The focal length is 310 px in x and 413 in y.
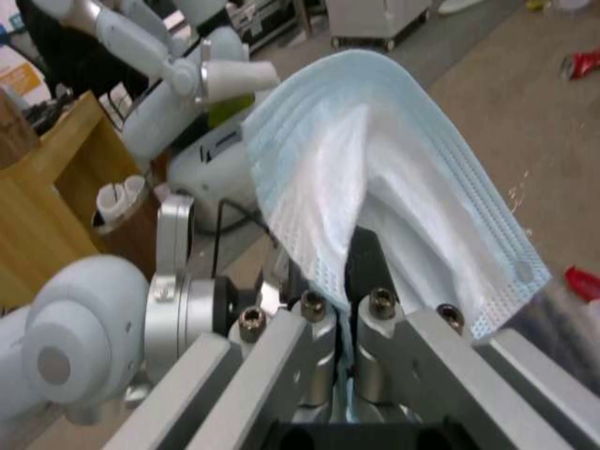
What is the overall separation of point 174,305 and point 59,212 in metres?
0.994

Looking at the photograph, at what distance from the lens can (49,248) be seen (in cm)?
102.4

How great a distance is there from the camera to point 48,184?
98.8 centimetres

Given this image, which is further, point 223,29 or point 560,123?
point 223,29

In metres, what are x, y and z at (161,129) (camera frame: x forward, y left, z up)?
(1.073, 0.495, 0.252)

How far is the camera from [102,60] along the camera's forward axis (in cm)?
205.9

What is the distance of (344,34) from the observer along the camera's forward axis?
73.00 inches

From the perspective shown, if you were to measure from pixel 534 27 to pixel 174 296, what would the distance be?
153.4 cm

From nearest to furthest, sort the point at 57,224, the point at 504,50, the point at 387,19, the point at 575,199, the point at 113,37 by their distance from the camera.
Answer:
the point at 575,199 → the point at 113,37 → the point at 57,224 → the point at 504,50 → the point at 387,19

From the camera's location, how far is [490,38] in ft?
4.214

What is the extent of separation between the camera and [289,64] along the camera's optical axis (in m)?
2.132

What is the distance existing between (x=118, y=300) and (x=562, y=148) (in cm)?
103.3

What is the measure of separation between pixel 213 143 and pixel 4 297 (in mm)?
805

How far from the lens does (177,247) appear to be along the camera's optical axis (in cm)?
28.3

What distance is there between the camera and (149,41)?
34.56 inches

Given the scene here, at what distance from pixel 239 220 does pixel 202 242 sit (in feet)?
0.589

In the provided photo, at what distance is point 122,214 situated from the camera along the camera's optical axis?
3.429ft

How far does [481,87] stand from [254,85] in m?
0.825

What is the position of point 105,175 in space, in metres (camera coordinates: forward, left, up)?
(1.436, 0.933, 0.172)

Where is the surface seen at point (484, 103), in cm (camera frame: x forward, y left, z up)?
(104.8, -63.5, 31.4)

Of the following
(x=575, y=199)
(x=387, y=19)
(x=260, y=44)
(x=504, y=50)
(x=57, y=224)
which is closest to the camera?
(x=575, y=199)

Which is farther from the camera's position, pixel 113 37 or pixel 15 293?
pixel 15 293

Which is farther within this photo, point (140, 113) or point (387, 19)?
point (387, 19)
